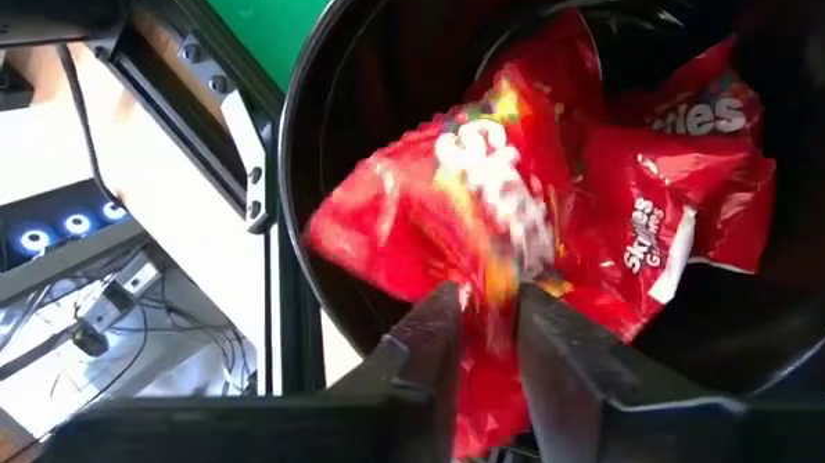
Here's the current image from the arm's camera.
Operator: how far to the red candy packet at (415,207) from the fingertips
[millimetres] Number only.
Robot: 29
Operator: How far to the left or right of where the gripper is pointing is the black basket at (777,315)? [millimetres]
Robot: 74 to the right
